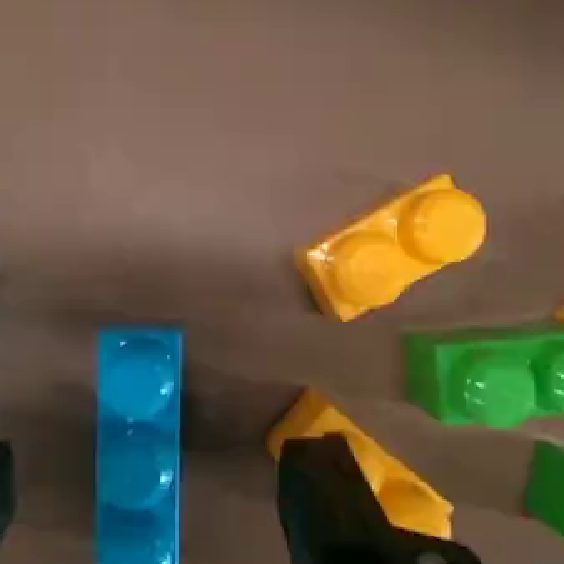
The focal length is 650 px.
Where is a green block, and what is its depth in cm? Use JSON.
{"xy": [513, 379], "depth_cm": 22.5}
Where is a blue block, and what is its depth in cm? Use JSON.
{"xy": [139, 464], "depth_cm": 21.6}
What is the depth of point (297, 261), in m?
0.270
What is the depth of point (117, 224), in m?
0.277
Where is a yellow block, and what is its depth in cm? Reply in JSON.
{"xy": [396, 247], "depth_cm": 22.5}
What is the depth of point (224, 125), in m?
0.278
